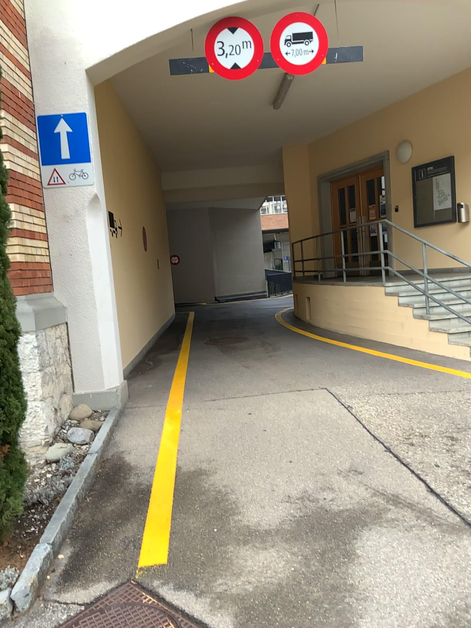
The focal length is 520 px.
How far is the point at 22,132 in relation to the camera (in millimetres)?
4383

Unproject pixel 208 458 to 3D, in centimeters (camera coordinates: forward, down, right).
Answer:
(401, 117, -20)

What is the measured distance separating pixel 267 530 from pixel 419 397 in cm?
254

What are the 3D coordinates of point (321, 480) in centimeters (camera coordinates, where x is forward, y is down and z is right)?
(350, 116, 58)

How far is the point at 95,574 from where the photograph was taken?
2.71 metres

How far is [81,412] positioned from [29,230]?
1.75 meters

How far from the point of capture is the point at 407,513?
2.99 m

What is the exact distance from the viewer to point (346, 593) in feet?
7.80

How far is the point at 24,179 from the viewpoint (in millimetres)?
4516

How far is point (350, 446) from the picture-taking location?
13.1 ft

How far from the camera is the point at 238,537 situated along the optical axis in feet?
9.59

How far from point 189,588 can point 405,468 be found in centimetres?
174

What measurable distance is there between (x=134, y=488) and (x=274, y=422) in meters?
1.50

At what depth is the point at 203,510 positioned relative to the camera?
10.7ft

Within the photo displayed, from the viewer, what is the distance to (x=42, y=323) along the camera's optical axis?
15.7ft

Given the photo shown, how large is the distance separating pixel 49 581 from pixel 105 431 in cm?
195

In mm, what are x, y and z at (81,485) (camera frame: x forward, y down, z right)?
(3635, 1244, -1069)
